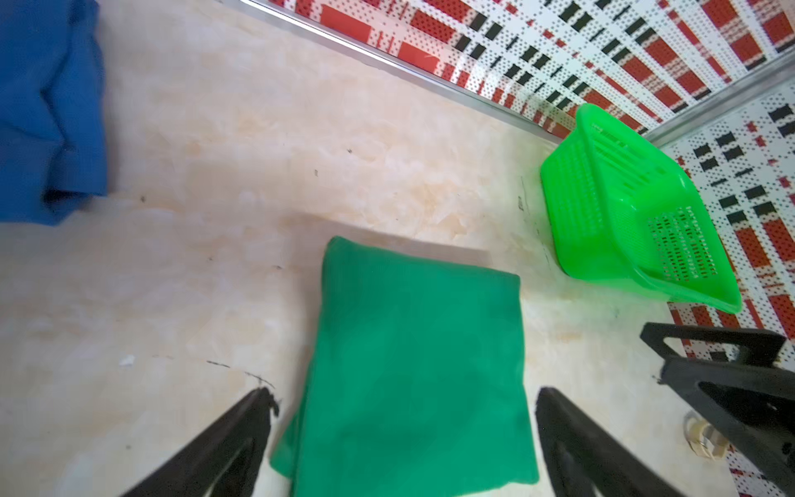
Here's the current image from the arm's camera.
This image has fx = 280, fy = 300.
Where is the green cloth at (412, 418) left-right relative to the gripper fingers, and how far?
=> For the green cloth: 10 mm right.
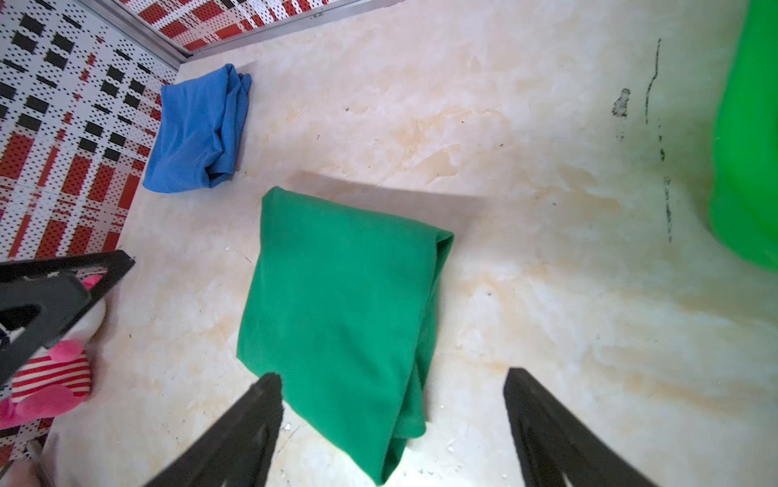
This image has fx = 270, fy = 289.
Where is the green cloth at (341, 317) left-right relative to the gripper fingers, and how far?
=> For the green cloth at (341, 317): 39 mm left.
